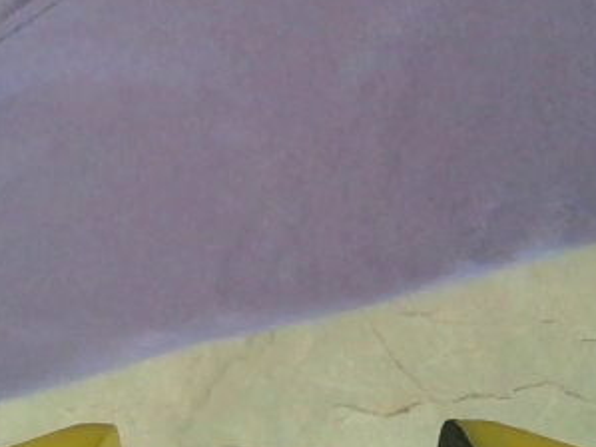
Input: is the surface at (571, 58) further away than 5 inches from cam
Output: Yes
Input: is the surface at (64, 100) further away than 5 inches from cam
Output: Yes
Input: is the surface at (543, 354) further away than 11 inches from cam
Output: No
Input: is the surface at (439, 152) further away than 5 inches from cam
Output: Yes
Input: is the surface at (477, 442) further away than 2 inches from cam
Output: Yes
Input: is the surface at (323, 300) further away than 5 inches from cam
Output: Yes
